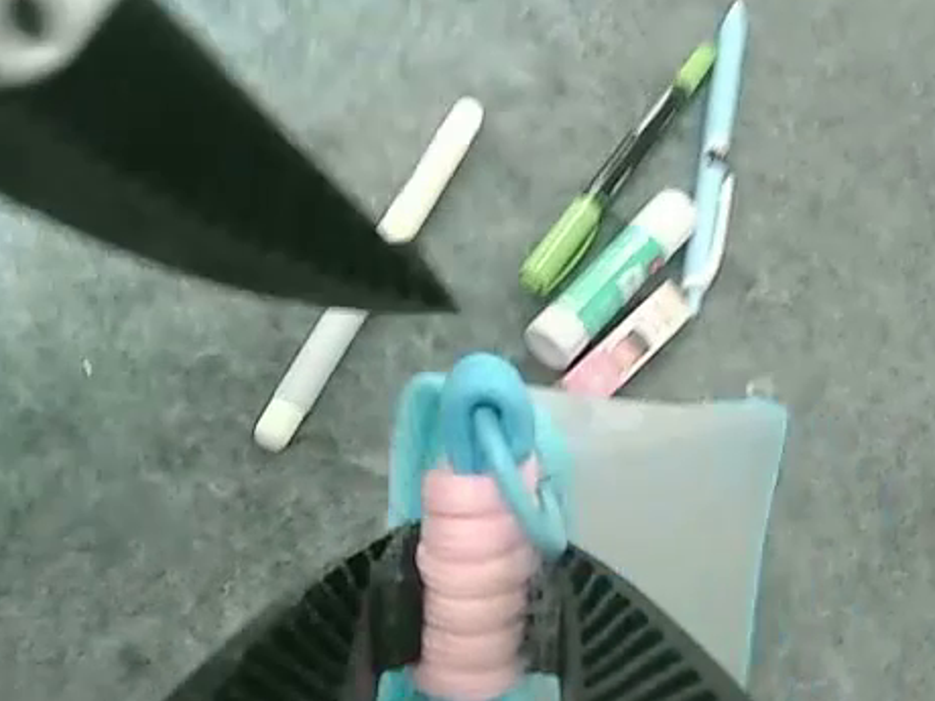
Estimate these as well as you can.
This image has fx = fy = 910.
<question>Splitting the picture with one vertical line so the light-blue pen at (714, 192) and the white pen at (336, 332) land on different sides, which side gets the white pen at (336, 332): right or left?</question>
<answer>left</answer>
<question>Suppose the light-blue pen at (714, 192) was accidentally set down in the white pen at (336, 332)'s spot. To return it, should it go right or left in this view?</question>
<answer>right</answer>
